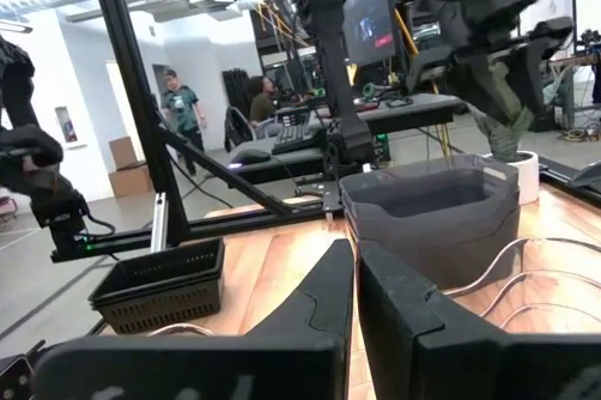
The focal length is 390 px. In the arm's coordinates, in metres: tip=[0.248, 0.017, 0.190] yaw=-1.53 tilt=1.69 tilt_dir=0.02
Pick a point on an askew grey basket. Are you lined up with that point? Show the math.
Askew grey basket: pixel (451, 216)
Spot straight below the gripper: below the image
Error right in the image ≈ 0.116 m
Error up in the image ≈ 0.307 m
Image right, in the arm's axes = (cos(yaw), sin(yaw)) = (cos(-1.53), sin(-1.53)) = (0.041, -0.999)
Image up, in the arm's axes = (-sin(yaw), cos(yaw)) = (0.999, 0.041)
Move = error right × image right + error up × image up = 0.116 × (0.041, -0.999) + 0.307 × (0.999, 0.041) = (0.311, -0.103) m
Goal = tip + move = (0.248, 0.017) + (0.311, -0.103) = (0.559, -0.086) m
Distance to move = √(0.311² + (-0.103)²) = 0.328 m
Lined up (within 0.02 m)? 0.328 ≥ 0.02, so no
